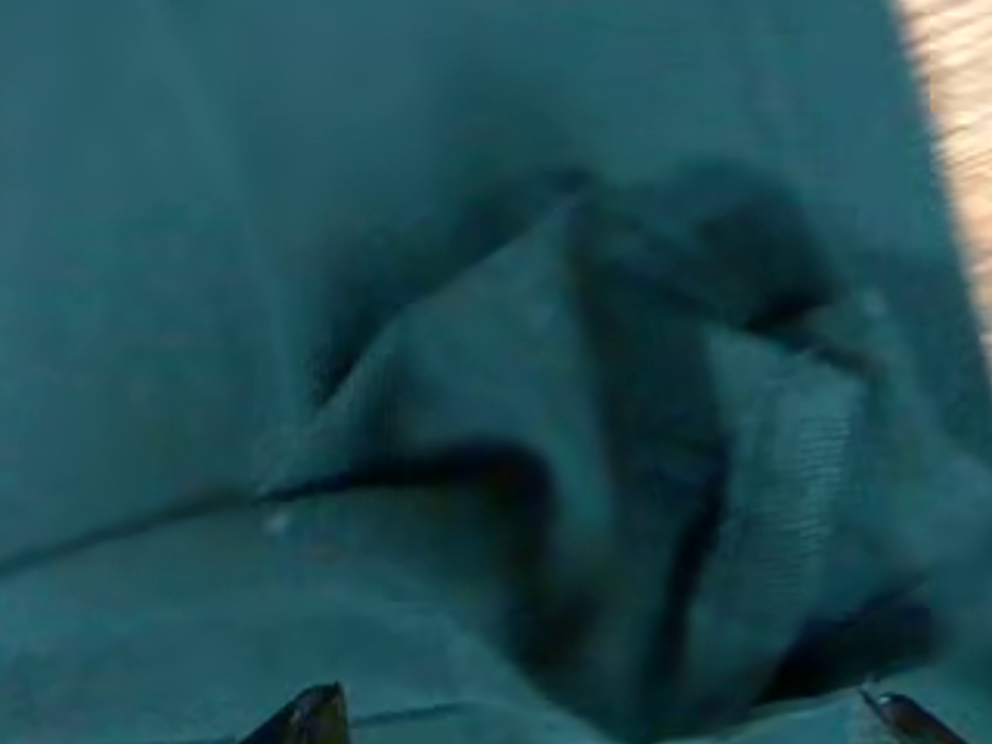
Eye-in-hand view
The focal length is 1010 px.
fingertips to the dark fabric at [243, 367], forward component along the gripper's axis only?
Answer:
2.9 inches
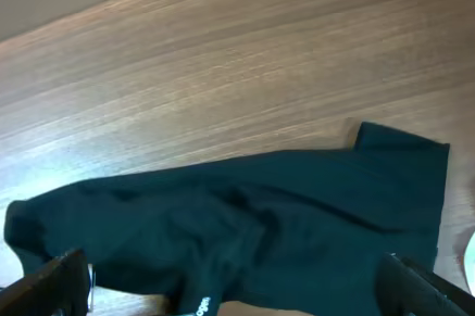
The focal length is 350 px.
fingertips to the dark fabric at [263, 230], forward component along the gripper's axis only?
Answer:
9.1 inches
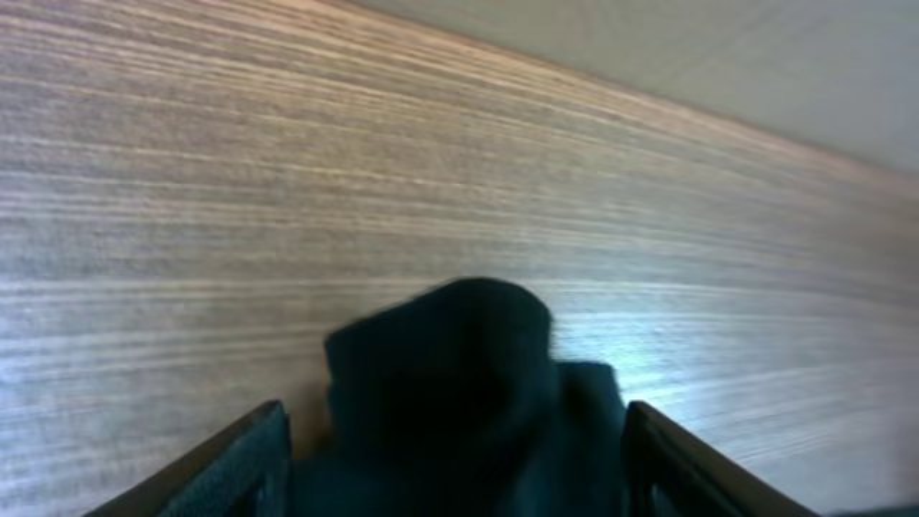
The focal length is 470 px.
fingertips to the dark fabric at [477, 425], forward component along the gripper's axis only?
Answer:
1.4 inches
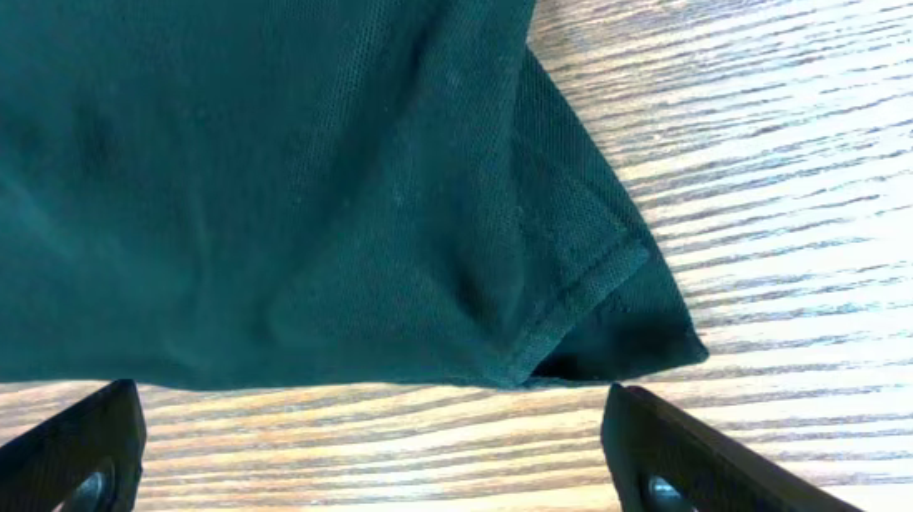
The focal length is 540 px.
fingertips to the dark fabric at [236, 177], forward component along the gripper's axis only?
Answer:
2.9 inches
